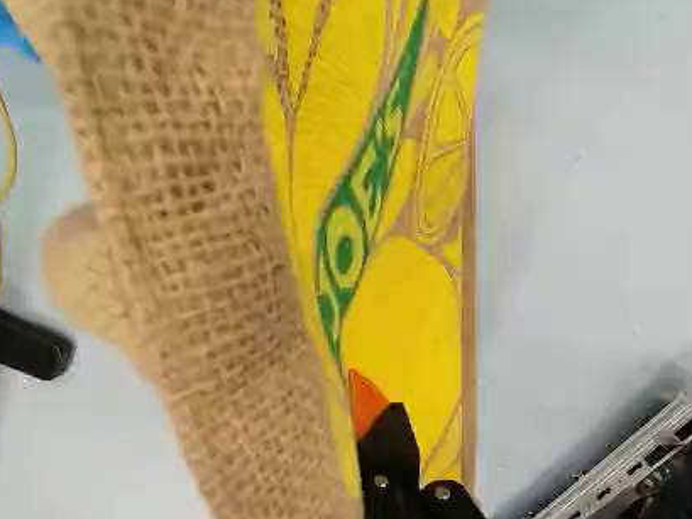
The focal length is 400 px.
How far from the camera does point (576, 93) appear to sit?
0.49 metres

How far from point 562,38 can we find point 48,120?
62.9 centimetres

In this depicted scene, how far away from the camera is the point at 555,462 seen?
0.56 metres

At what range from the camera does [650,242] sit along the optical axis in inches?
20.01

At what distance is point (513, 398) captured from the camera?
551 mm

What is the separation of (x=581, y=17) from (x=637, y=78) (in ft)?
0.31

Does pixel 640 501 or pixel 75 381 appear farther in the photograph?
pixel 75 381

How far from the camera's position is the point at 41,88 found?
0.54 meters

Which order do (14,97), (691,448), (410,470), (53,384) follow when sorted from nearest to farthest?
(410,470) → (691,448) → (14,97) → (53,384)

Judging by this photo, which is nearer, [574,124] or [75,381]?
[574,124]

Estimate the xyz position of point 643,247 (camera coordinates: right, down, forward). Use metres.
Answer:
(0.374, -0.014, 0.510)

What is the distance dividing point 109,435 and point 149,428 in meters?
0.07

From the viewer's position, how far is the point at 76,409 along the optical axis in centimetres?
60.7

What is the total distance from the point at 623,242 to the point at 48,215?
75.5 centimetres

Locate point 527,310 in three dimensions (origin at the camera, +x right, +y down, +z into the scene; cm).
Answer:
(24.2, 6.9, 53.4)

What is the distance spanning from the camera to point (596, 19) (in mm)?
485

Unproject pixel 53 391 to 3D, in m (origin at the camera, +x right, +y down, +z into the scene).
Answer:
(-0.457, 0.205, 0.605)

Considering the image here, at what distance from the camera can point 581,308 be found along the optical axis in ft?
1.73

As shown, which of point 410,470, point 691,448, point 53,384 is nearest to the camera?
point 410,470

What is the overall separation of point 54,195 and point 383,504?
62.2 cm

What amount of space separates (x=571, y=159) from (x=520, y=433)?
0.38m

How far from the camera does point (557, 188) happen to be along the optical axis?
510mm

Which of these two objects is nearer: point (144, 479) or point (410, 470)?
point (410, 470)
